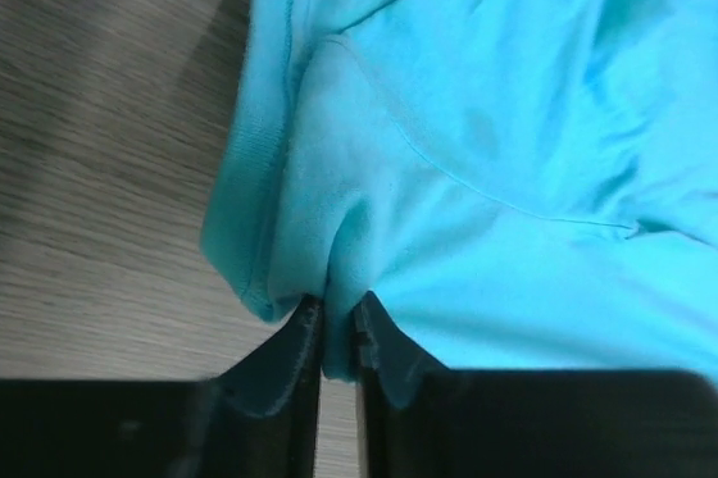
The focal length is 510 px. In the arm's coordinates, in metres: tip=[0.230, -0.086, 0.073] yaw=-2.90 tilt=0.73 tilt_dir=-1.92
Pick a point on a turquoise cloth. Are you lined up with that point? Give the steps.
Turquoise cloth: at (498, 126)
Going straight down, the gripper lands at: (341, 298)
Gap right in the picture ≈ 0.104 m
Gap up in the picture ≈ 0.043 m
Picture right, in the arm's axes = (cos(yaw), sin(yaw)) = (cos(-2.90), sin(-2.90)) = (-0.971, -0.239)
Picture up, in the arm's axes = (-sin(yaw), cos(yaw)) = (0.239, -0.971)
Move = gap right × picture right + gap up × picture up = 0.104 × (-0.971, -0.239) + 0.043 × (0.239, -0.971) = (-0.091, -0.067) m
Target = tip + move = (0.230, -0.086) + (-0.091, -0.067) = (0.139, -0.153) m
Length of the move = √((-0.091)² + (-0.067)²) = 0.113 m
Lined up (within 0.02 m)? 0.113 ≥ 0.02, so no
